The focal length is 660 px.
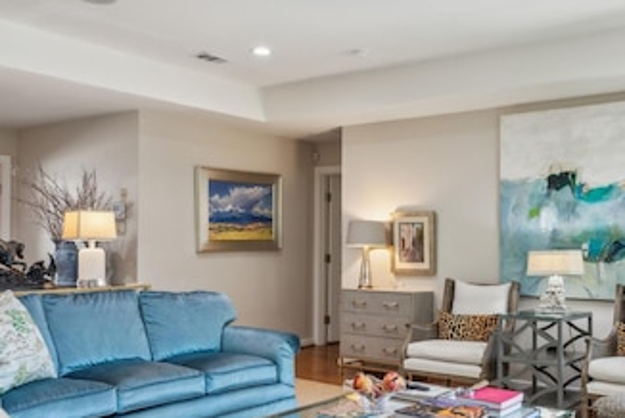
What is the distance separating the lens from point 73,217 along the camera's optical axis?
5715 mm

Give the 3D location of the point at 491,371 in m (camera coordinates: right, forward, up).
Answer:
(1.38, 4.92, -1.25)

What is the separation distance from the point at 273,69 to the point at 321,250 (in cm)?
267

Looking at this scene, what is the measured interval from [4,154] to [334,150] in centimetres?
356

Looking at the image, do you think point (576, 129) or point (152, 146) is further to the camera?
point (152, 146)

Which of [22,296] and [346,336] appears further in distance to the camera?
[346,336]

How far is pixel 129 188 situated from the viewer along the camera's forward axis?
6.22m

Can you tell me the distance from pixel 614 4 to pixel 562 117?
54.7 inches

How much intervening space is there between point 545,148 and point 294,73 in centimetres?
225

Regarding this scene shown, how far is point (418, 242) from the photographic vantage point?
606 cm

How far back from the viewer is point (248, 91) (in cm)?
642

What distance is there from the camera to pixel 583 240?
5040 mm

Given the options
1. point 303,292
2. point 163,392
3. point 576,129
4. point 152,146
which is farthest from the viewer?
point 303,292

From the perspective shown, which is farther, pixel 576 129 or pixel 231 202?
pixel 231 202

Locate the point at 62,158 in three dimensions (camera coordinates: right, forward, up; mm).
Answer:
(-2484, 6988, 498)

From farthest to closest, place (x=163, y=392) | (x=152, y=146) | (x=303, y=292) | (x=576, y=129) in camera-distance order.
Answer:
1. (x=303, y=292)
2. (x=152, y=146)
3. (x=576, y=129)
4. (x=163, y=392)

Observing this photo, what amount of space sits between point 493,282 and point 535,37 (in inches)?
82.2

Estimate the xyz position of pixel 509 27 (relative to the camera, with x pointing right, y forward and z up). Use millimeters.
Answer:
(1346, 4455, 1232)

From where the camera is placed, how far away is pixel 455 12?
4.21 m

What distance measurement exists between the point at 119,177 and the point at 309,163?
231 cm

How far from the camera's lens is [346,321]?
6059mm

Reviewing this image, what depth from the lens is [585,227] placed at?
5.04m

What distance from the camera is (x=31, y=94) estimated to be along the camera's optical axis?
5689mm
